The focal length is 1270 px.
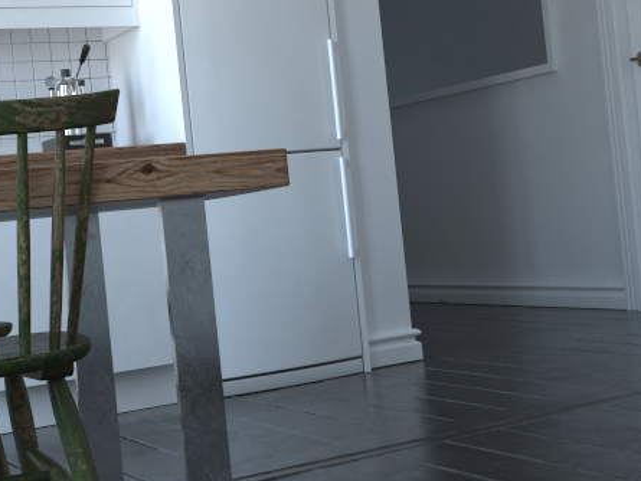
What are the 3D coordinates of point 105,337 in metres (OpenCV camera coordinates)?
(-0.46, 0.21, 2.73)

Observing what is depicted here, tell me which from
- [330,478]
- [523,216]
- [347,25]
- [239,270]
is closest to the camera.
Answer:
[330,478]

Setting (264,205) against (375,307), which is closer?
(264,205)

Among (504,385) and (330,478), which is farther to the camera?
(504,385)

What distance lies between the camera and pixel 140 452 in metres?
3.49

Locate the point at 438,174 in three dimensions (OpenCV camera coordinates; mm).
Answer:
(663, -368, 7076)

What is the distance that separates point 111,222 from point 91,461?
2.28 m

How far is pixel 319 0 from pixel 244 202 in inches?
31.4

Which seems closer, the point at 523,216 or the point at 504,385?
the point at 504,385

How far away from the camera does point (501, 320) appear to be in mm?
5901

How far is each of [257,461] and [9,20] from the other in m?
1.99

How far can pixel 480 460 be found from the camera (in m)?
2.92

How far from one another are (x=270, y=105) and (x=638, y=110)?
6.63ft

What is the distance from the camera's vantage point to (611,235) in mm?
5834

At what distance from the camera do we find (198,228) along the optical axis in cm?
219

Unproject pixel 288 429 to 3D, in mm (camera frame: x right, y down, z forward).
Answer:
(-87, 529, 3591)

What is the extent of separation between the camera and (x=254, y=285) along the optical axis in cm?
440

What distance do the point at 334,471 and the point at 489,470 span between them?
1.24ft

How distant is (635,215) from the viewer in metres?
5.64

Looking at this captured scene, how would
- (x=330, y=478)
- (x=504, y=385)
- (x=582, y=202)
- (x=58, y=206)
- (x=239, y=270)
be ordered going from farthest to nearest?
(x=582, y=202) → (x=239, y=270) → (x=504, y=385) → (x=330, y=478) → (x=58, y=206)

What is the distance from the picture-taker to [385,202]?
476 cm

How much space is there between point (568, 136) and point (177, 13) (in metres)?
2.41

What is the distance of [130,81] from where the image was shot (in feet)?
15.6
